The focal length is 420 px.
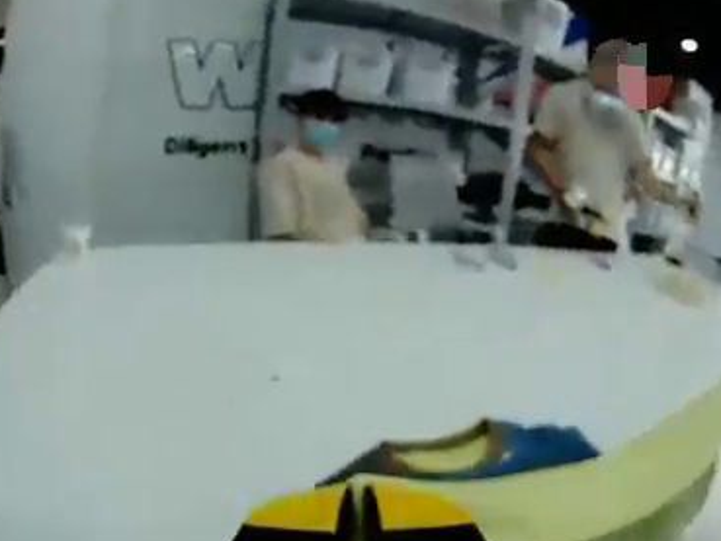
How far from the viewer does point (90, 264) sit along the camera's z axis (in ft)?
2.512

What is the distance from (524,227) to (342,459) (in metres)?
2.512

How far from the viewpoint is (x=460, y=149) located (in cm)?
301.0

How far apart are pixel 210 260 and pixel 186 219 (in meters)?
1.825

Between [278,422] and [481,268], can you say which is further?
[481,268]

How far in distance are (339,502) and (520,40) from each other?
283.4 centimetres

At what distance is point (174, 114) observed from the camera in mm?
2274

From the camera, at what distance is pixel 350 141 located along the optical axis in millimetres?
2728

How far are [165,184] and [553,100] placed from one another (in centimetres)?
220.2

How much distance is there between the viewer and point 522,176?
10.024 feet

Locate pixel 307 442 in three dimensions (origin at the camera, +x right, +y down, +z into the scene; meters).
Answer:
(-0.052, 0.168, 0.381)

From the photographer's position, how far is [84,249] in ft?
2.487

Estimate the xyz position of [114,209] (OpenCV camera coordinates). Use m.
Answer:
(-1.521, -0.401, 2.242)

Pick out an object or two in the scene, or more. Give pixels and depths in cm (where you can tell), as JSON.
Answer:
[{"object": "garment", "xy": [581, 487]}, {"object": "white worktop", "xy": [151, 360], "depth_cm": 47.5}]

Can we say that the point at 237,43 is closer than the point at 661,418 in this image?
No

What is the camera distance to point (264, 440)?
0.375 meters

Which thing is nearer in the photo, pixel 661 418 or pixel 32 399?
pixel 32 399

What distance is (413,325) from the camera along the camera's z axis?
0.666 m
